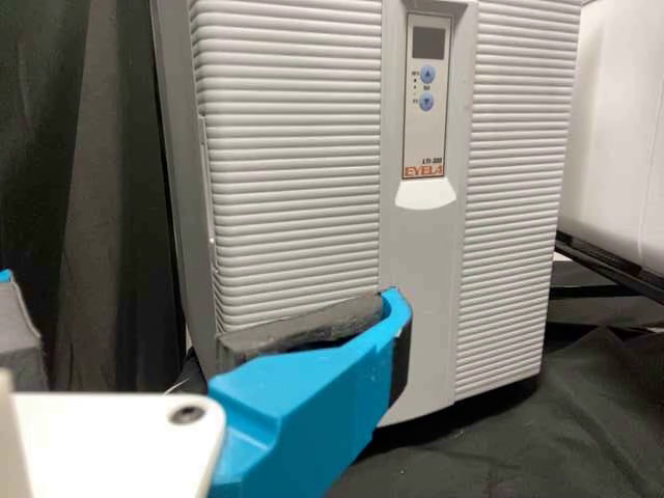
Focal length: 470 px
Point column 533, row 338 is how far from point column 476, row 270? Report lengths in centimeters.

11.5 cm

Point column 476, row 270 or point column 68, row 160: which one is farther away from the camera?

point column 68, row 160

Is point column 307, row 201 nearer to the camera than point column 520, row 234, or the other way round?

point column 307, row 201

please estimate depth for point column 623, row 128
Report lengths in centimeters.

40.9 cm

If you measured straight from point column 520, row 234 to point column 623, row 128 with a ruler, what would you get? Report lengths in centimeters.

12.6 cm

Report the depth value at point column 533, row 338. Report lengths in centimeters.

46.1 cm

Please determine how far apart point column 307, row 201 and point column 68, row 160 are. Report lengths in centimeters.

35.5 cm

